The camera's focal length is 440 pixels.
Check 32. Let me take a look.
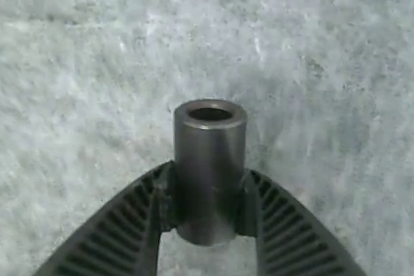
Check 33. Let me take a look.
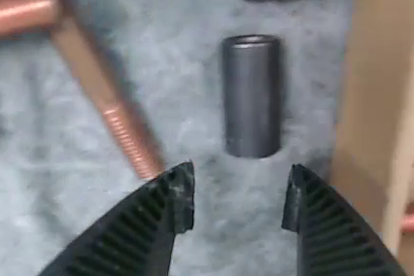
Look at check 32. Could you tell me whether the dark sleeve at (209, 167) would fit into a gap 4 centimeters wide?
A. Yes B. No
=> A
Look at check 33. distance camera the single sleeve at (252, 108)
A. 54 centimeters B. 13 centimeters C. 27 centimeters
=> B
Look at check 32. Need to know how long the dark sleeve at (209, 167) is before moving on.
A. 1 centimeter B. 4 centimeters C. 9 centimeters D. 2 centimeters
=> B
